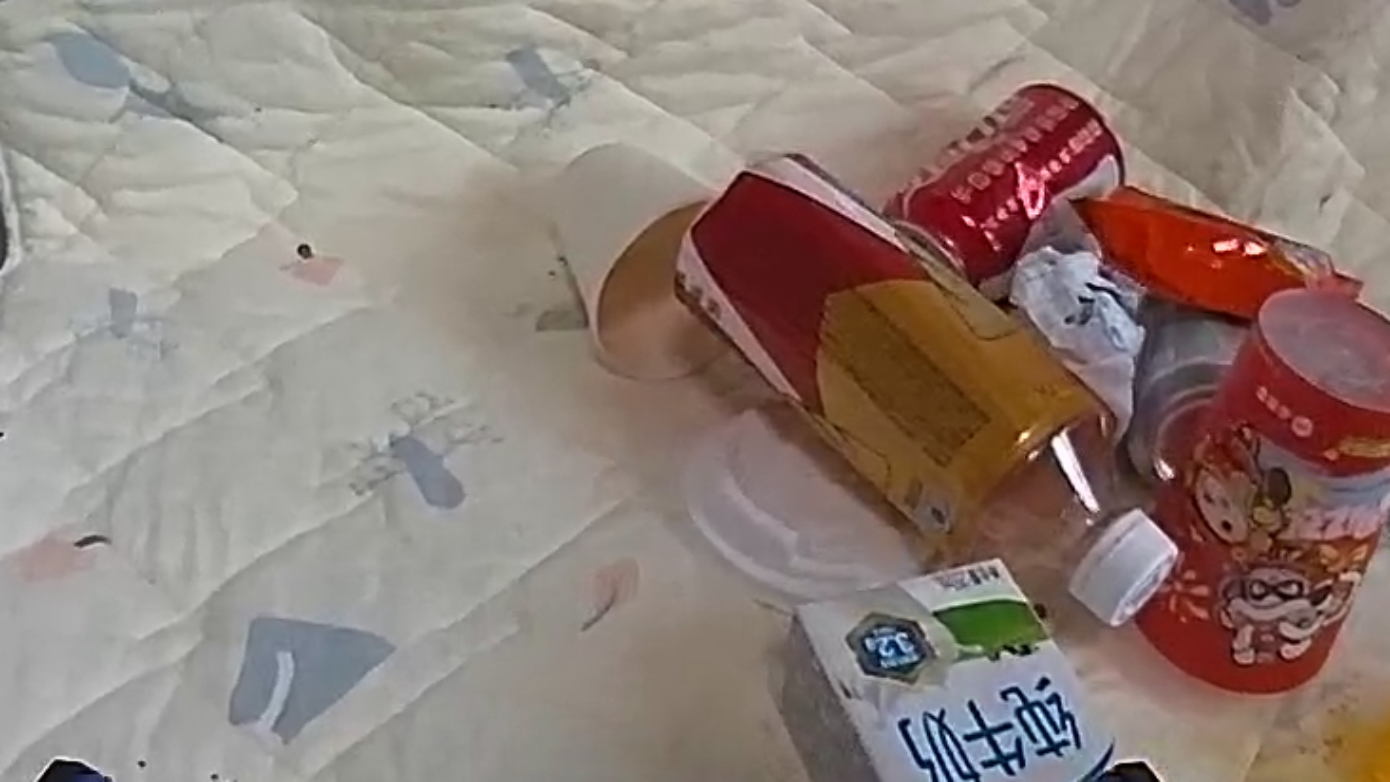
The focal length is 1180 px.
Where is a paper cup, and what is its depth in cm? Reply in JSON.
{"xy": [616, 207], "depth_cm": 41.2}
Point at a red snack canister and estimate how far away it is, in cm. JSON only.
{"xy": [1280, 498], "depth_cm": 27.5}
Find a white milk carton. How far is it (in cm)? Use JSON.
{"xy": [933, 705], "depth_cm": 27.2}
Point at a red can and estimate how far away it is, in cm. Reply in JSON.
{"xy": [1039, 147], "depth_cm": 43.4}
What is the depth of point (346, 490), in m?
0.38
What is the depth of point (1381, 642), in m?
0.34
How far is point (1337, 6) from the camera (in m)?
0.42
